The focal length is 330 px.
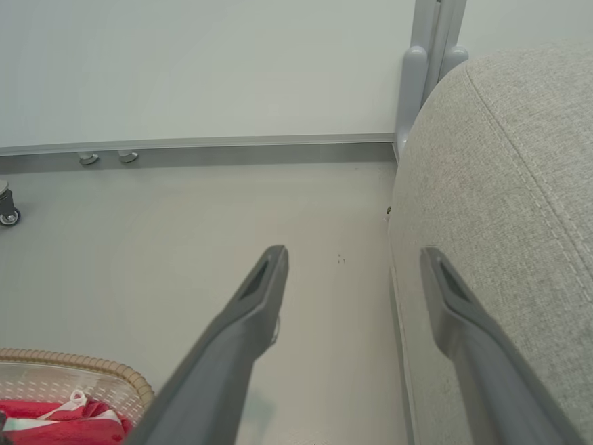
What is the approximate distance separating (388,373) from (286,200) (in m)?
0.344

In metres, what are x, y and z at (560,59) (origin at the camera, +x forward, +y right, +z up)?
(0.197, 0.176, 0.110)

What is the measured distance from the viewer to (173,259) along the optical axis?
0.549 m

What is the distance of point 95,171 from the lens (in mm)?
736

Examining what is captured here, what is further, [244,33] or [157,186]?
[157,186]

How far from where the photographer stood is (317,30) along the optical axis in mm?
494

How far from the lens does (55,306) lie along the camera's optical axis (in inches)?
20.23

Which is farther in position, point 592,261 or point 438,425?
point 438,425

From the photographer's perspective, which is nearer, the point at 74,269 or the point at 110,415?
the point at 110,415

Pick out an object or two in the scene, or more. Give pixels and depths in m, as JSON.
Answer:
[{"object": "metal post", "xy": [436, 53], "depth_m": 0.493}, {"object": "caster", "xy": [7, 217], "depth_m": 0.634}]

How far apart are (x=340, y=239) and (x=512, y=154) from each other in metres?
0.379

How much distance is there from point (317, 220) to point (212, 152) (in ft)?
0.996

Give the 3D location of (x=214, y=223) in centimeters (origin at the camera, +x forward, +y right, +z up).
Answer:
(59.1, -13.7, -0.2)

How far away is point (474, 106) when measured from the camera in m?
0.210

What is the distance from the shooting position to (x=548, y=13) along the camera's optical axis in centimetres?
43.2

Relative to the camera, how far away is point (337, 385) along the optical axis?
1.257ft

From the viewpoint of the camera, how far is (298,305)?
1.520 ft

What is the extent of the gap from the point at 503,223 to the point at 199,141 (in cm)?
59.3
